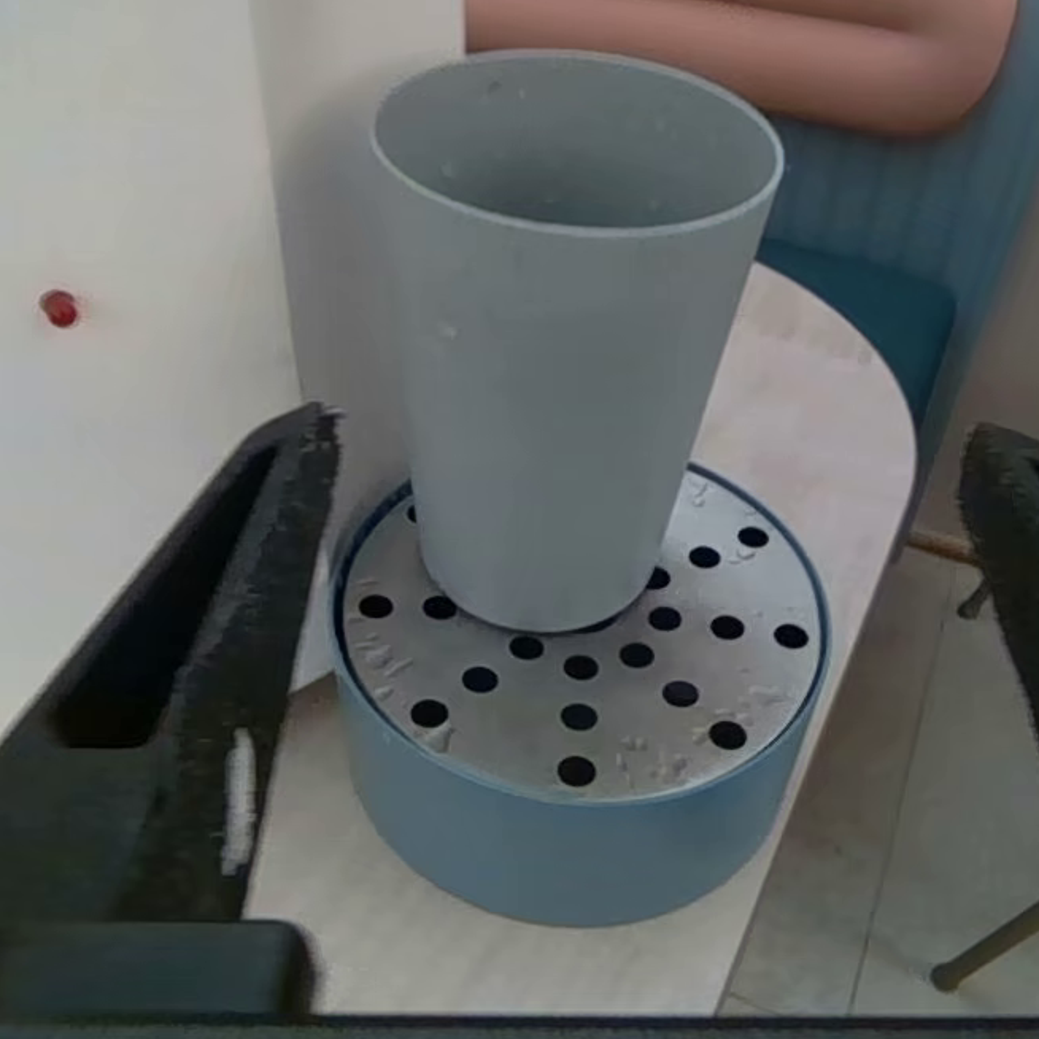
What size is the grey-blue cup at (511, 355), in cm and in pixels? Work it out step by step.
Real span ≈ 12.7 cm
Edges: (438, 583), (607, 56)
Span in the image = sqrt((607 - 438)^2 + (583 - 56)^2) = 553 px
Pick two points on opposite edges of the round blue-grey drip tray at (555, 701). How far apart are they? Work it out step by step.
Real span ≈ 11.2 cm
Edges: (345, 717), (822, 683)
Span in the image = sqrt((822 - 345)^2 + (717 - 683)^2) = 478 px
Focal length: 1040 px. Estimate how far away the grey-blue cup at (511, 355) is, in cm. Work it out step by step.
Distance from the camera = focal length * real span / span in the image = 1040 * 12.7 / 553 = 23.9 cm
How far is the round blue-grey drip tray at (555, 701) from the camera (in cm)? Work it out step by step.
Distance from the camera = focal length * real span / span in the image = 1040 * 11.2 / 478 = 24.4 cm
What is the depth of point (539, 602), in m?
0.249
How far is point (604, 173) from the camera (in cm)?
24.0
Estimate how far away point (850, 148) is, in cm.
113.1
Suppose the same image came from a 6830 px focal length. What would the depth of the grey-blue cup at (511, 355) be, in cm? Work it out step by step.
Distance from the camera = focal length * real span / span in the image = 6830 * 12.7 / 553 = 156.9 cm
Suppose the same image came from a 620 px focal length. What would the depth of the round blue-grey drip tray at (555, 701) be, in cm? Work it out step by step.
Distance from the camera = focal length * real span / span in the image = 620 * 11.2 / 478 = 14.5 cm
